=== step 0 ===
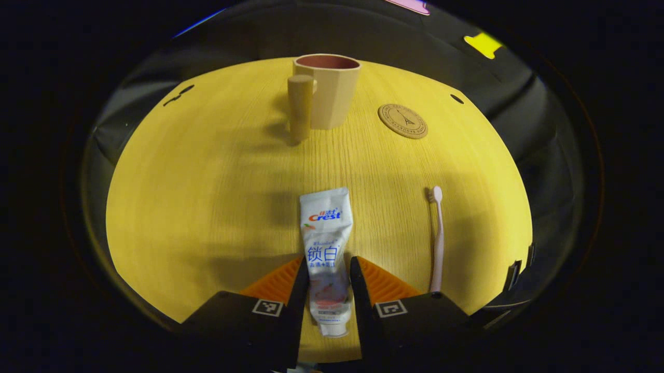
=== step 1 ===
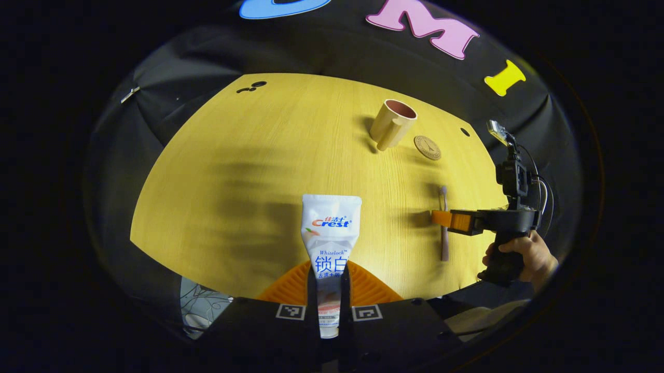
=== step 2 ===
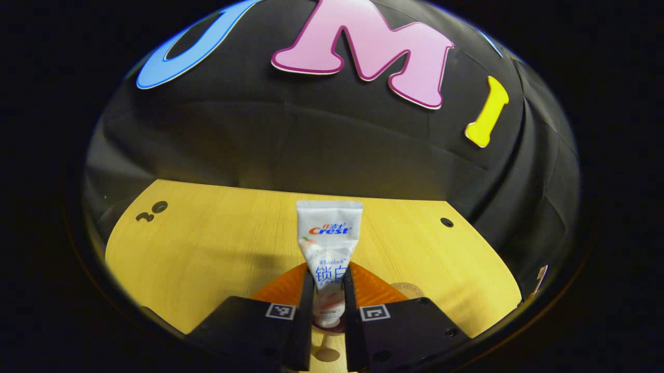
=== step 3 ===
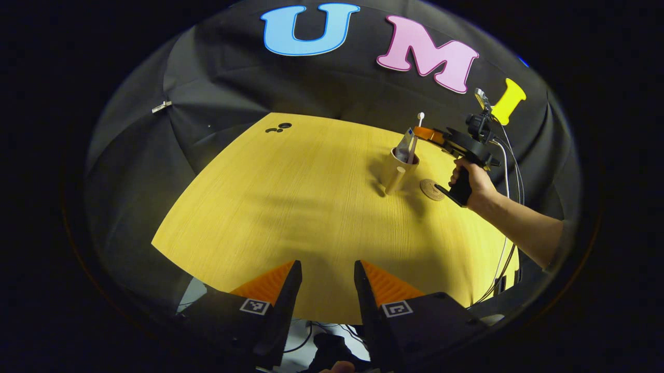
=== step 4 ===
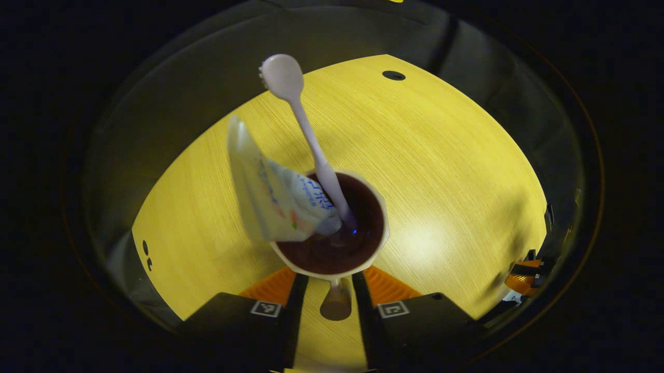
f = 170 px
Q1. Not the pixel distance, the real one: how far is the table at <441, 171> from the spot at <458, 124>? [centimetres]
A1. 14.0

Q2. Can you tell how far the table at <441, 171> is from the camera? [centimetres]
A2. 20.3

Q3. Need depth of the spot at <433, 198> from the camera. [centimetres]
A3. 19.4

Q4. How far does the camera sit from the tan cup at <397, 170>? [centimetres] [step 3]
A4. 33.2

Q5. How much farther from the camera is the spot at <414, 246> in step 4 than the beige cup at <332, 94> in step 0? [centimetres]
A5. 3.0

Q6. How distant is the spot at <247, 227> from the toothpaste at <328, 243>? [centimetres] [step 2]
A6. 24.0

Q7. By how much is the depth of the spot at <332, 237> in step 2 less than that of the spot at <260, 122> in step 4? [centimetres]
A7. 13.5

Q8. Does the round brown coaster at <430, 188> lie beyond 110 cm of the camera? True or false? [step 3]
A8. false

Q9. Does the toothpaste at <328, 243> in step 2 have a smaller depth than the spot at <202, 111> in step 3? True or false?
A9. true

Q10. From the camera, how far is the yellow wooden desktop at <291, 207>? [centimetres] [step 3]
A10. 35.0

